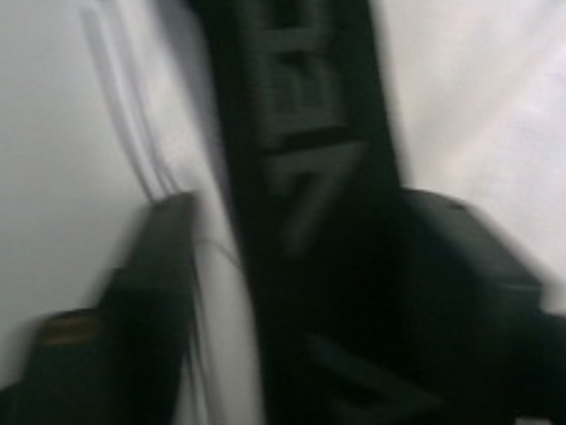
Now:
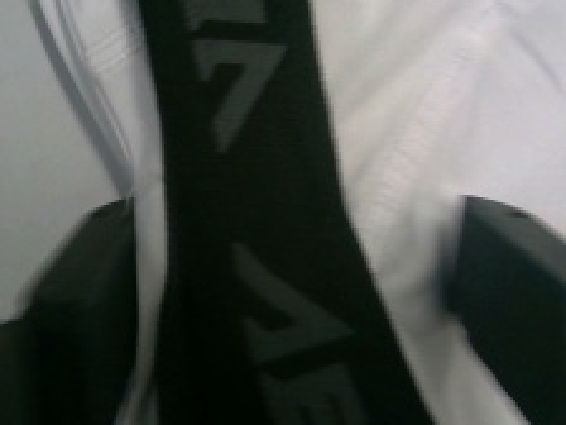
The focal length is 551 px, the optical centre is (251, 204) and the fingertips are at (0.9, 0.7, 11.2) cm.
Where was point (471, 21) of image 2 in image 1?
[530, 87]
